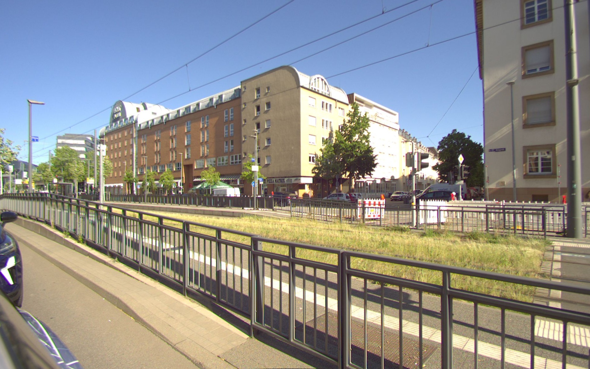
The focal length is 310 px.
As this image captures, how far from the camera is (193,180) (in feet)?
215

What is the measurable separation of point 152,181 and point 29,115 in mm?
54471

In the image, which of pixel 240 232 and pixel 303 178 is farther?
pixel 303 178

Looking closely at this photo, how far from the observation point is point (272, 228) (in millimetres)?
12427

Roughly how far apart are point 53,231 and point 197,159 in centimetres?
5509

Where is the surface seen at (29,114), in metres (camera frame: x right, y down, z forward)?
(-10.55, -2.69, 12.41)

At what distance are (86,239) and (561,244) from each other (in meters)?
12.0

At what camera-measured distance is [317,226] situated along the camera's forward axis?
12852mm

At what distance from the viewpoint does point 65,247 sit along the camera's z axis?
7.28 meters

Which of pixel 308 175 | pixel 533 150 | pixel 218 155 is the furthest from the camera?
pixel 218 155

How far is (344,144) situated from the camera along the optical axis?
140 feet

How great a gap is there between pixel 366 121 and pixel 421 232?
121ft

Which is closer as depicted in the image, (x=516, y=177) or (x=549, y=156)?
(x=516, y=177)

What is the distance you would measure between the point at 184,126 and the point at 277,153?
95.6 ft

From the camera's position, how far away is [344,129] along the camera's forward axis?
1820 inches

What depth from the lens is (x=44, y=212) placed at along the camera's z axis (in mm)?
9569

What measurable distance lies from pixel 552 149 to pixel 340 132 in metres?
29.0

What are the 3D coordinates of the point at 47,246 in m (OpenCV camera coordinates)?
(-6.03, 1.51, 7.59)

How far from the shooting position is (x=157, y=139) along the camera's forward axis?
243 feet

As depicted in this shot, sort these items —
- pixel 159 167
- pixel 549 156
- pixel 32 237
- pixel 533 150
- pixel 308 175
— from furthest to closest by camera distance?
1. pixel 159 167
2. pixel 308 175
3. pixel 549 156
4. pixel 533 150
5. pixel 32 237

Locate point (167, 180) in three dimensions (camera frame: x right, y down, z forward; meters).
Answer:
(-22.97, -0.49, 57.31)

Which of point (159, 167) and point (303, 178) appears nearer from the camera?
point (303, 178)

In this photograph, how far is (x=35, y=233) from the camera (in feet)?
32.0
